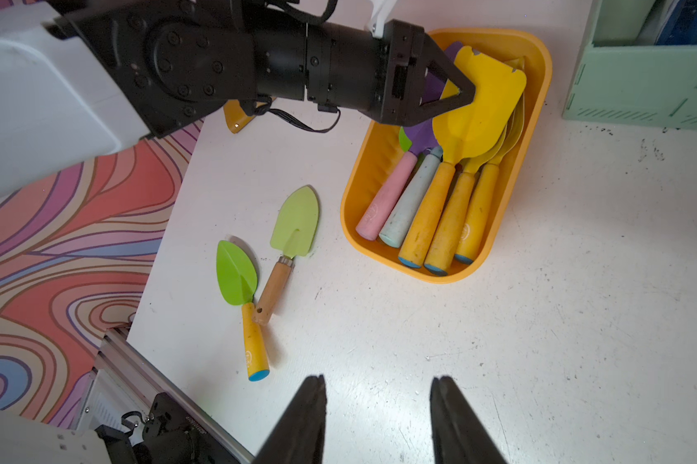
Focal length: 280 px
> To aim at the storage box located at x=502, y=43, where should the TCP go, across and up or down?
120 millimeters right and 125 millimeters up.
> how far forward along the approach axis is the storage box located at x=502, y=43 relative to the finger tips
Around 274 millimeters to go.
